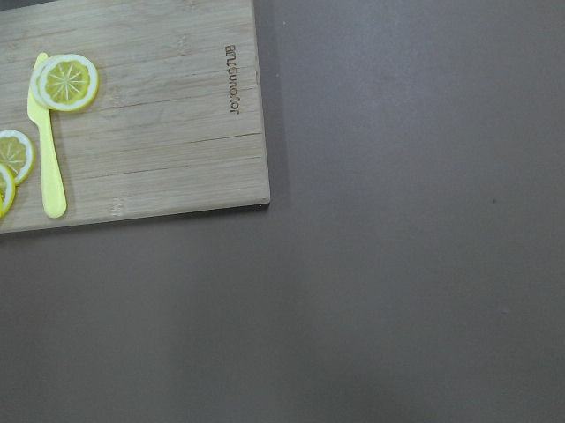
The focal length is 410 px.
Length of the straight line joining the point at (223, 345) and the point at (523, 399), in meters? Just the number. 0.257
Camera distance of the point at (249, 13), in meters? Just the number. 0.397
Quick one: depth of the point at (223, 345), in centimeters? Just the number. 37.3
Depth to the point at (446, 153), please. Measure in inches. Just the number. 14.6
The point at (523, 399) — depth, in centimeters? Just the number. 33.6
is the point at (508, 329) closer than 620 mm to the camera Yes.
